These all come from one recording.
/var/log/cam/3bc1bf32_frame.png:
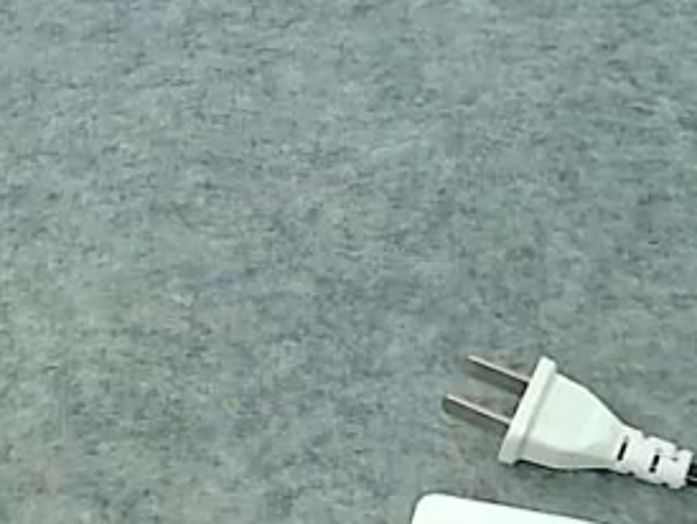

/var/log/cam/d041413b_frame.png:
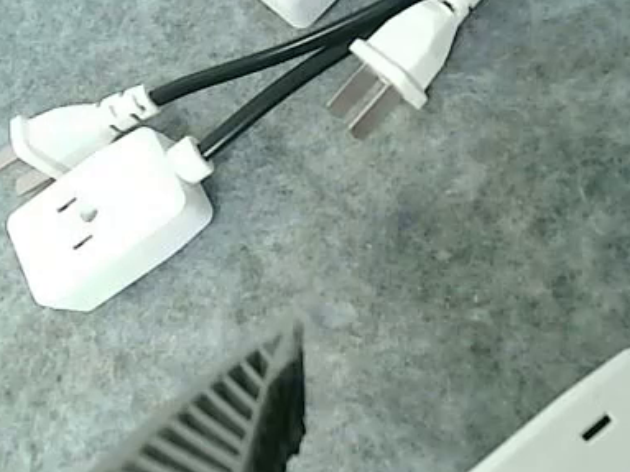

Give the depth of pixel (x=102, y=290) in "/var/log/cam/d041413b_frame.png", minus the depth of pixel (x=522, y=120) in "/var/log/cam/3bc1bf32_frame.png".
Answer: -5.3 inches
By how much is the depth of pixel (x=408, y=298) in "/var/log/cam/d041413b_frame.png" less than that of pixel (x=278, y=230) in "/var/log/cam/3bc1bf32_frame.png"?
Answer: 5.2 inches
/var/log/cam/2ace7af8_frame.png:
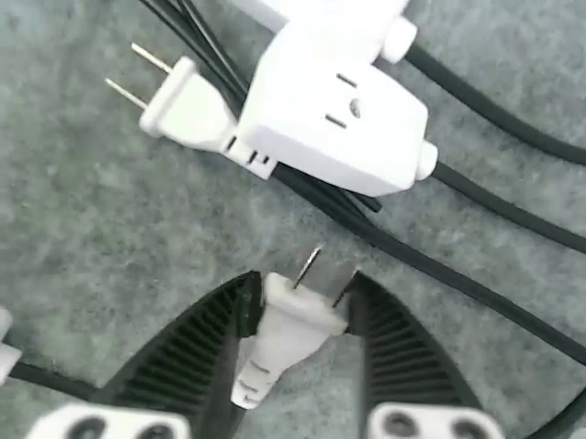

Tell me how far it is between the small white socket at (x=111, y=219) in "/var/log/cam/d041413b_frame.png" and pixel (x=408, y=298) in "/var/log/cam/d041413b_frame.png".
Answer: 3.0 inches
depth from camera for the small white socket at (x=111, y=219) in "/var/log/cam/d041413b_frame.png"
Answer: 7.6 inches
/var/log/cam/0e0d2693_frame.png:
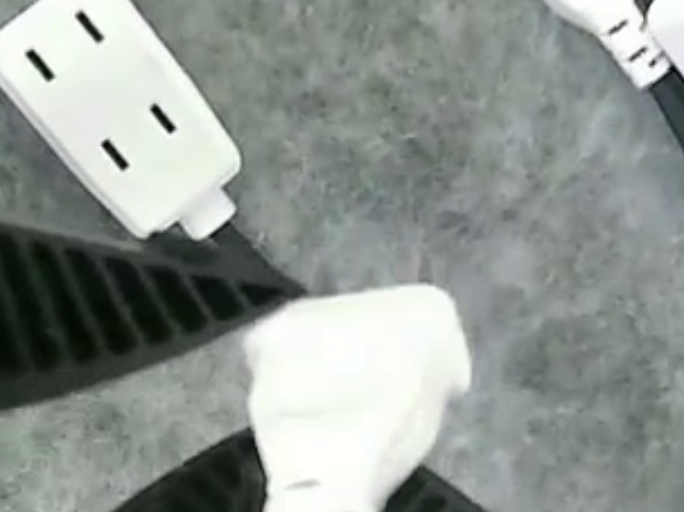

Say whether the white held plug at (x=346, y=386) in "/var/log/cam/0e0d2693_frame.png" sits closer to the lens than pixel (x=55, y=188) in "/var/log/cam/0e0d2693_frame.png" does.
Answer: yes
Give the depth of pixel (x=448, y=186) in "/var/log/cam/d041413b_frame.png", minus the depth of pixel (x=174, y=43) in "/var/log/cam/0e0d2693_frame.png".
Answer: -1.6 inches
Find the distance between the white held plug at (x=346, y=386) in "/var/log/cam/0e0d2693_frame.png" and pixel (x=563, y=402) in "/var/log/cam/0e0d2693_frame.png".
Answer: 5.3 inches
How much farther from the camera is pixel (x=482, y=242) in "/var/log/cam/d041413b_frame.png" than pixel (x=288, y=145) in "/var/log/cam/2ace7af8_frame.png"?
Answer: 2.7 inches
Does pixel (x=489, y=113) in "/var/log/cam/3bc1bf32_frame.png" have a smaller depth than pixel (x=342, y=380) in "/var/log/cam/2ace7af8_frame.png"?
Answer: no
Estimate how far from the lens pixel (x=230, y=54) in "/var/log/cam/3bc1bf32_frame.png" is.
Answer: 14.2 inches
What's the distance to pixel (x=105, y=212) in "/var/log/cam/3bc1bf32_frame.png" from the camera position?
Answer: 12.4 inches
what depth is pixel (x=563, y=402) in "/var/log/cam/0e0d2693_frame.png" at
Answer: 9.2 inches
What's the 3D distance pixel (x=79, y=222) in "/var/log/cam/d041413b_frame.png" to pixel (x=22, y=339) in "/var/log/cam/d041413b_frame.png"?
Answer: 1.8 inches
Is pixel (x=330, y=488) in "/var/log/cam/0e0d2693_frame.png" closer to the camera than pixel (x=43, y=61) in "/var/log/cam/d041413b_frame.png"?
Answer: yes
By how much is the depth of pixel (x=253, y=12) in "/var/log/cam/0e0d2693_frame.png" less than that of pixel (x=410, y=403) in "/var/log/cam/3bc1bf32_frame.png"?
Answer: 1.9 inches
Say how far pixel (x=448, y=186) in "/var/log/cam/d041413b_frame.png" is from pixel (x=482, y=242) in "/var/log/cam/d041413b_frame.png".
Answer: 0.7 inches
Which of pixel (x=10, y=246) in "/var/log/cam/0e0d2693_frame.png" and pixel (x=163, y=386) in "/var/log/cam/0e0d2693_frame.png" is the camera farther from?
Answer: pixel (x=163, y=386) in "/var/log/cam/0e0d2693_frame.png"
